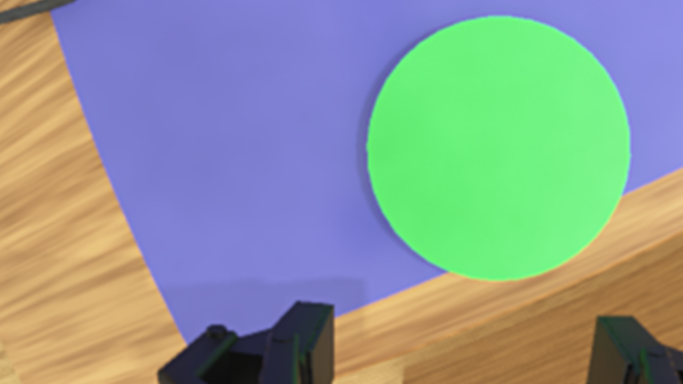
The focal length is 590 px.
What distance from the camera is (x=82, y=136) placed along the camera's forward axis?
0.227 meters

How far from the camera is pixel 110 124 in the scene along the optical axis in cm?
22.3

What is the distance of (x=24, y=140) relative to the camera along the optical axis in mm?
232

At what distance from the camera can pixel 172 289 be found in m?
0.228

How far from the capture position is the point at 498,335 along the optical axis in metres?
1.029

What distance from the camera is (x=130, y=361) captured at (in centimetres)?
23.8

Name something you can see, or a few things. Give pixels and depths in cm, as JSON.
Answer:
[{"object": "coaster", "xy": [498, 148], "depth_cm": 19.8}]

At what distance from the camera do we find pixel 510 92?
0.637 feet

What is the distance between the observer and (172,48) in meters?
0.215
